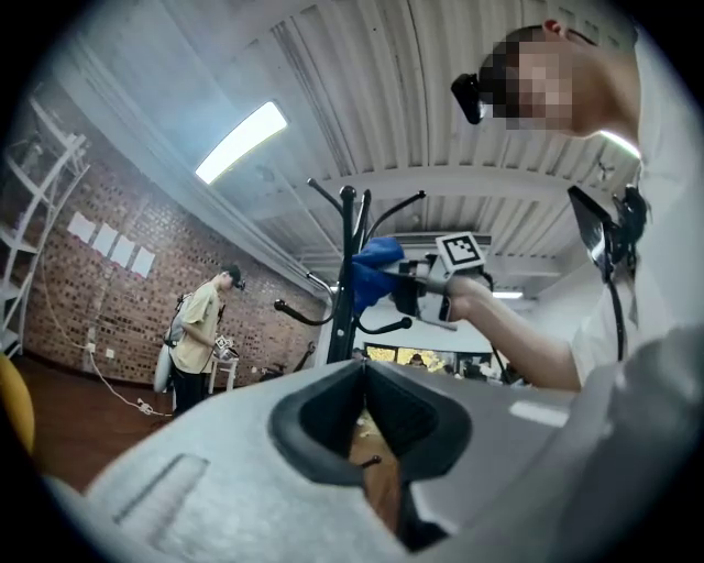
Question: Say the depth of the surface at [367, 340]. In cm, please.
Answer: 427

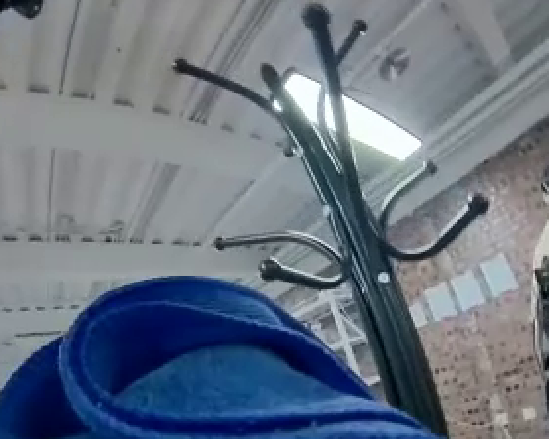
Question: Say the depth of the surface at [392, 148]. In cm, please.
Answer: 189

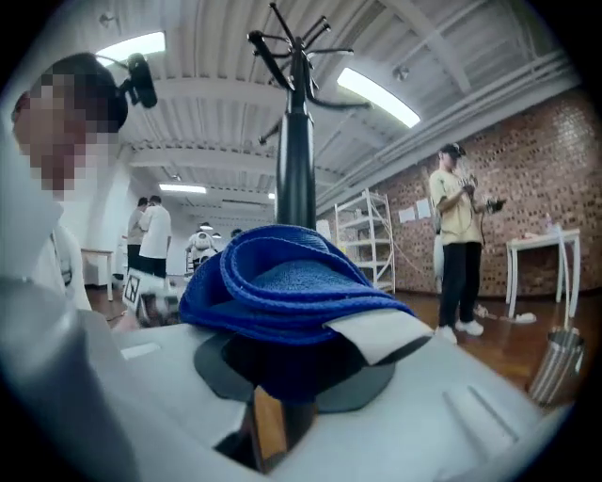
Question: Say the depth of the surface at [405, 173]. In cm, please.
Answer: 208

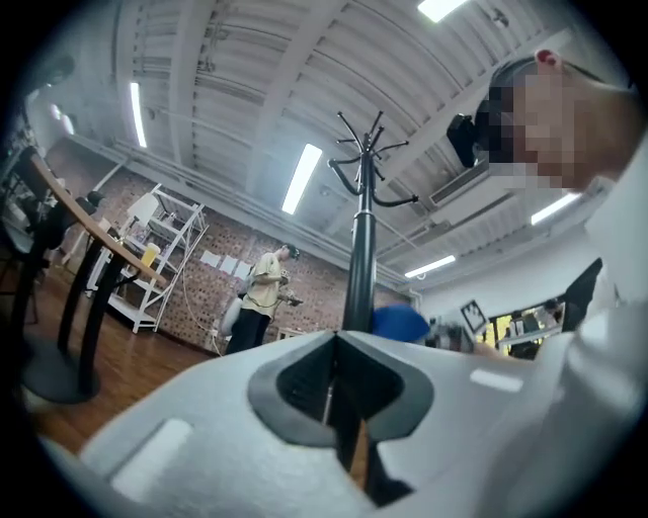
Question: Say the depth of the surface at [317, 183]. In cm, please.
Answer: 236

